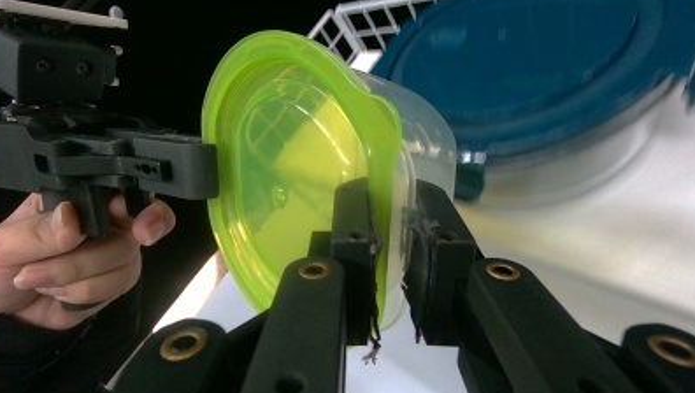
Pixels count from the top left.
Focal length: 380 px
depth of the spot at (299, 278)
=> About 7.2 centimeters
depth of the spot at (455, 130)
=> About 17.5 centimeters
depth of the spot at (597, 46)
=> About 16.2 centimeters
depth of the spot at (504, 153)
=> About 15.5 centimeters
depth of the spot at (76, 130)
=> About 19.8 centimeters
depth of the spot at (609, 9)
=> About 17.0 centimeters
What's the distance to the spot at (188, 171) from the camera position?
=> About 15.8 centimeters
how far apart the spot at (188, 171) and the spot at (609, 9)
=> About 19.9 centimeters
